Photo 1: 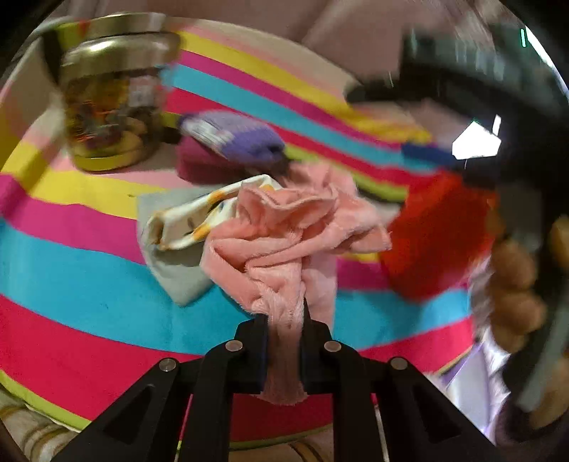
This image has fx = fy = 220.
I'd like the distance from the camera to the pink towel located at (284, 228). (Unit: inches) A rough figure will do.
5

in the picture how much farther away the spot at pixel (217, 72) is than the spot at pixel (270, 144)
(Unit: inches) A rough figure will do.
5

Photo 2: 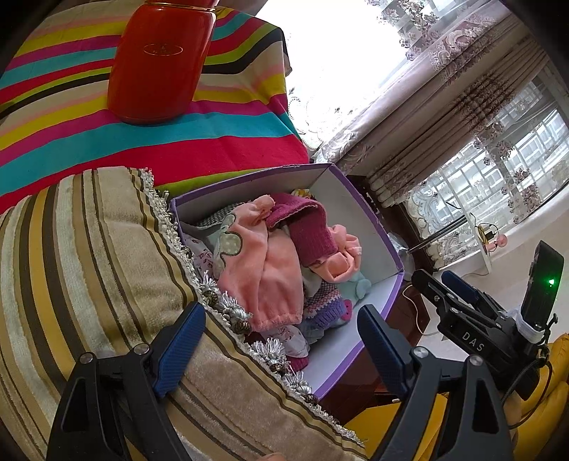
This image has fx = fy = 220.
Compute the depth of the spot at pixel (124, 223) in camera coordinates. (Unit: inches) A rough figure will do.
4

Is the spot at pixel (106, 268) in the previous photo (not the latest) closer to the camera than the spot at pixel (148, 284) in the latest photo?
nope

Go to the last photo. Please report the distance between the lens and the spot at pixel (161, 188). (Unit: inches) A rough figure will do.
8

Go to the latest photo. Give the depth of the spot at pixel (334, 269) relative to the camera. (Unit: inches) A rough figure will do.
12

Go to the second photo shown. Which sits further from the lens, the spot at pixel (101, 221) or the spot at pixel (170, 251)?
spot at pixel (170, 251)

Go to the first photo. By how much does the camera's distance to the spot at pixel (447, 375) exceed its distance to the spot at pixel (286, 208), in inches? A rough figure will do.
4

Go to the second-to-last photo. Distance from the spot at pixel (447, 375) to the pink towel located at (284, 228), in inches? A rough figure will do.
14

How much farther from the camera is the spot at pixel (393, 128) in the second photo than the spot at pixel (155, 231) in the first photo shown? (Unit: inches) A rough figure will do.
33

